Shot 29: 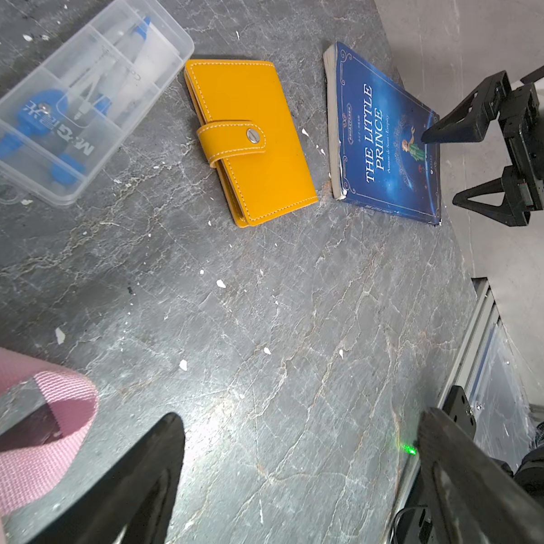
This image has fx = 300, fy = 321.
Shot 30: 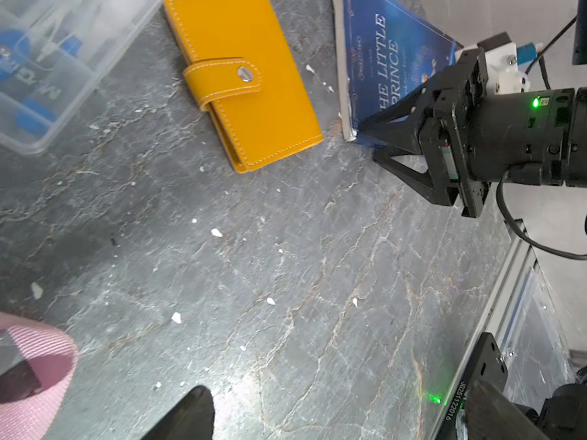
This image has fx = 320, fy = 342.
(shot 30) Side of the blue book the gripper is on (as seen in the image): left
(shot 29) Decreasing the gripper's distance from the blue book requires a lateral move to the right.
